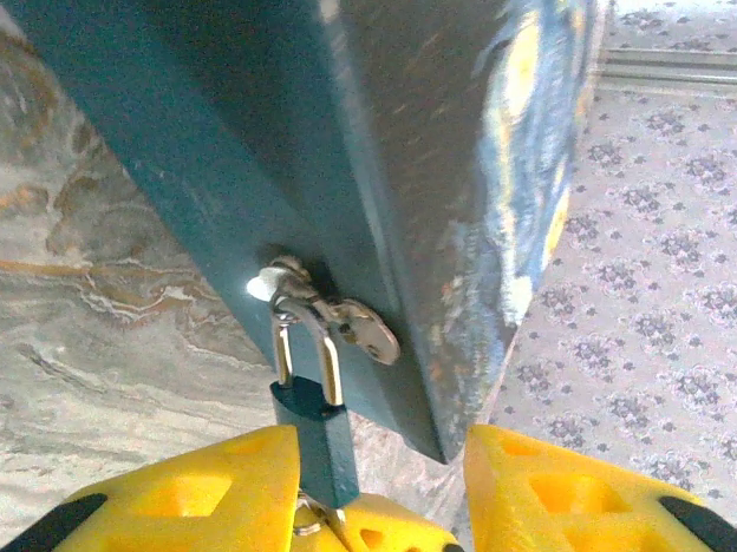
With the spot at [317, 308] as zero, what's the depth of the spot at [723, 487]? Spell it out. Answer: Forty-four centimetres.
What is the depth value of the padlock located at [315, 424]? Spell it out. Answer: Ten centimetres.
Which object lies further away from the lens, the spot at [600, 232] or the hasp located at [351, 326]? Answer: The spot at [600, 232].
